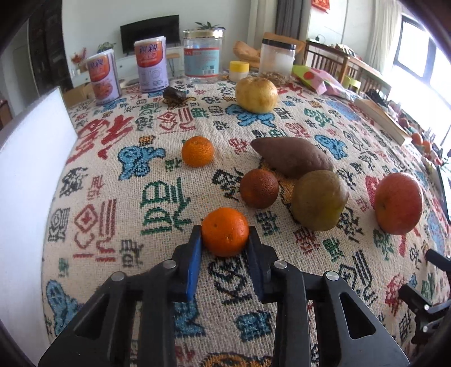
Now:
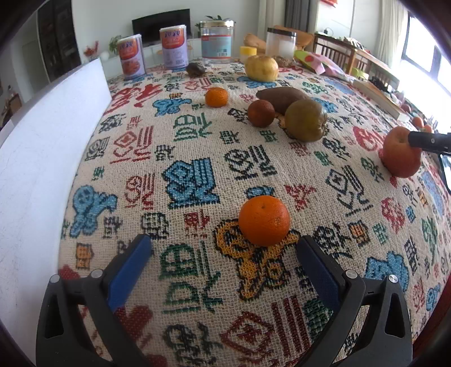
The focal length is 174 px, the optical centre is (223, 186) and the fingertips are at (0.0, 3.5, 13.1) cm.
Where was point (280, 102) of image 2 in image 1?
[284, 163]
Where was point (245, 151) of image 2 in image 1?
[235, 257]
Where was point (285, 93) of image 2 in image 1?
[293, 149]
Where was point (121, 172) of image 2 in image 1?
[86, 275]
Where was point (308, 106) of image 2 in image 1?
[329, 192]
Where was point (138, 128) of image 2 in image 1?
[99, 200]
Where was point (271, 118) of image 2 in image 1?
[272, 200]
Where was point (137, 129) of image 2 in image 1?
[98, 201]
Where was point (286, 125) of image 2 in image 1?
[292, 202]
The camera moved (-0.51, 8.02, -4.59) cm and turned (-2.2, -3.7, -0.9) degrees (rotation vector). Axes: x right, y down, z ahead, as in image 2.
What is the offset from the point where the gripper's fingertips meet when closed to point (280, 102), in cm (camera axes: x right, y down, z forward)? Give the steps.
In image 1: (284, 163)
Lens distortion: too large to triangulate
Depth ~ 19.5 cm
Right of the camera ~ 7.2 cm
Down from the camera ~ -10.6 cm
Offset = (right, down, depth) - fingertips = (7.2, -10.6, 19.5) - (0.0, 3.5, 13.1) = (7.2, -14.1, 6.4) cm
Would closing now pinch that exact spot? no
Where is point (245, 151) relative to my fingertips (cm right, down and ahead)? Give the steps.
In image 1: (235, 257)
Lens distortion: small
Without the rotation = (235, 257) rotated by (2.2, 3.7, 0.9) degrees = (245, 250)
Disparity in y = 250 - 151 = 99 px
Pixels from centre = 250 - 186 = 64 px
Depth = (focal length * move down - pixels from centre * move ahead) / disparity = (174 * 8.02 - 64 * (-4.59)) / 99 = (1395.48 - (-293.76)) / 99 = 1689.24 / 99 = 17.1 cm
Right of the camera = (x - centre x) * depth / focal length = (245 - 223) * 17.1 / 174 = 2.2 cm
Down from the camera = (y - centre y) * depth / focal length = (151 - 186) * 17.1 / 174 = -3.4 cm
Offset = (right, down, depth) - fingertips = (2.2, -3.4, 17.1) - (0.0, 3.5, 13.1) = (2.2, -6.9, 4.0) cm
Would closing now pinch that exact spot? no
